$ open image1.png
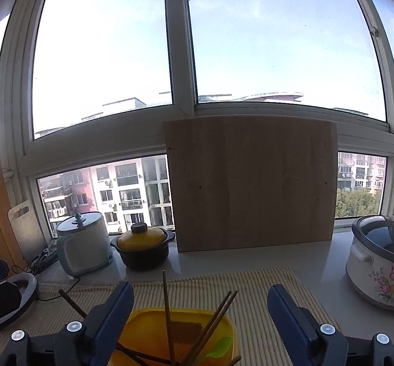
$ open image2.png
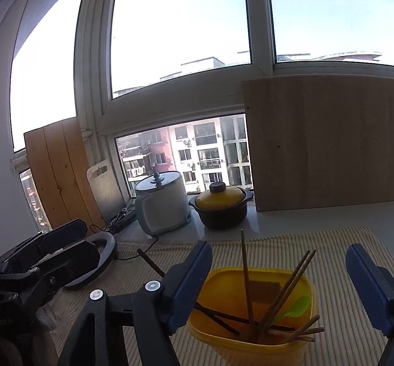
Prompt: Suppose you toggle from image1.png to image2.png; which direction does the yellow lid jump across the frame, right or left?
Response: right

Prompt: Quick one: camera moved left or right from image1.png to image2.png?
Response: left

